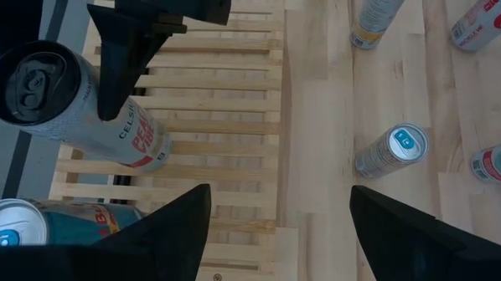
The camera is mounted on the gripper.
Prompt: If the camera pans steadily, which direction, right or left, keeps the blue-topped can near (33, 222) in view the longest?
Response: left

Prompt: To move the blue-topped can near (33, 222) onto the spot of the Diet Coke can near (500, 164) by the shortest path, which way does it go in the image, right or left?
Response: right

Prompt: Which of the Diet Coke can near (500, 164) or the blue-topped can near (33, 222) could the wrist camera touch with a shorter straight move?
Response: the blue-topped can

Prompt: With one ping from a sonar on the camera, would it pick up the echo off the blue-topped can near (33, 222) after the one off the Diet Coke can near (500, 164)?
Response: no

